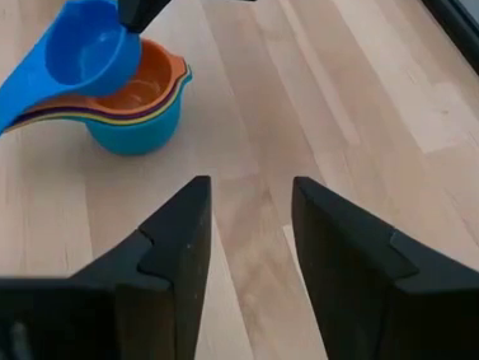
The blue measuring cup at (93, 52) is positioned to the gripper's left.
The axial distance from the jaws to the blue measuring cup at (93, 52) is 20 centimetres.
